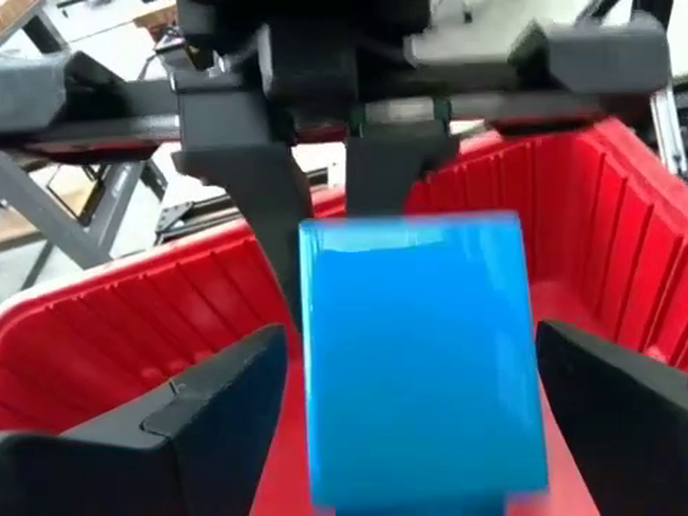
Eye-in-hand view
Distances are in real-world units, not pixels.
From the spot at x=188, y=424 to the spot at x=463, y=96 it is 116 mm.
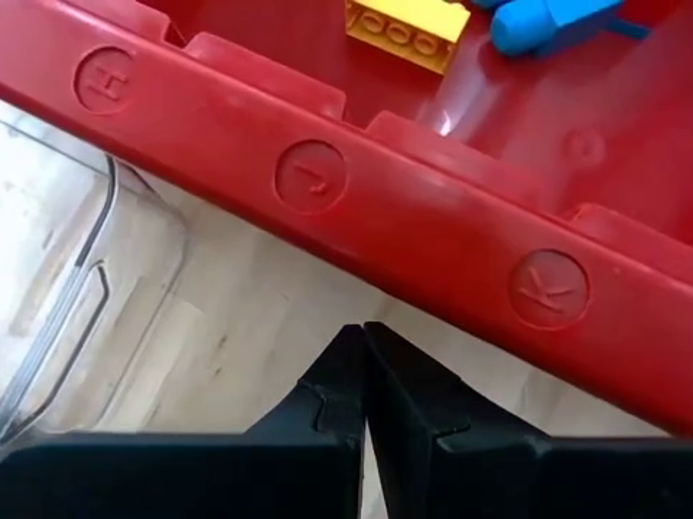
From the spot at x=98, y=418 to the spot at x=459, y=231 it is 256 mm.
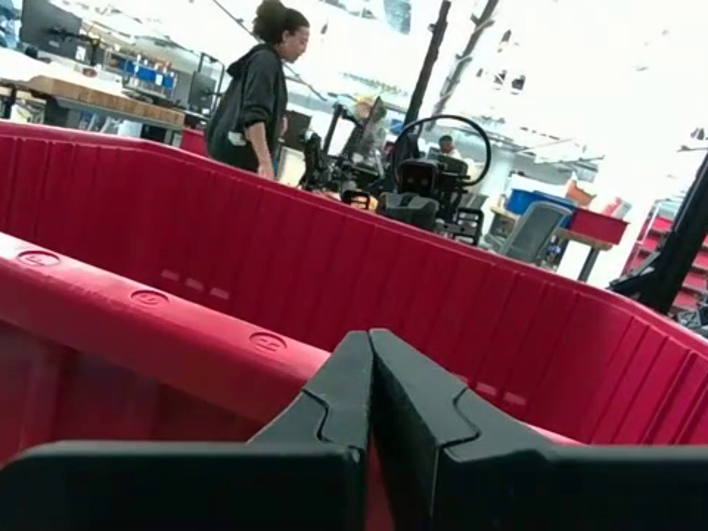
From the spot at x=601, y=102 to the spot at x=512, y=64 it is 808 mm.
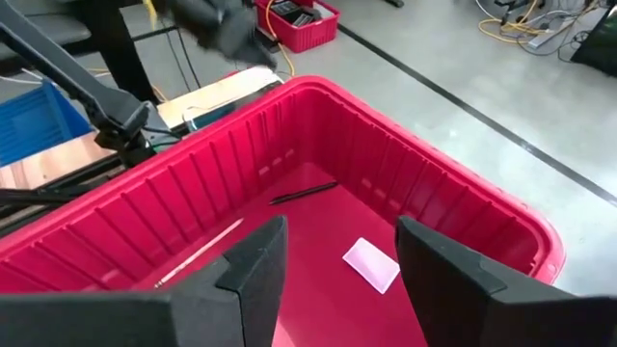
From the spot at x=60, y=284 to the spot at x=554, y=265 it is 579 mm.
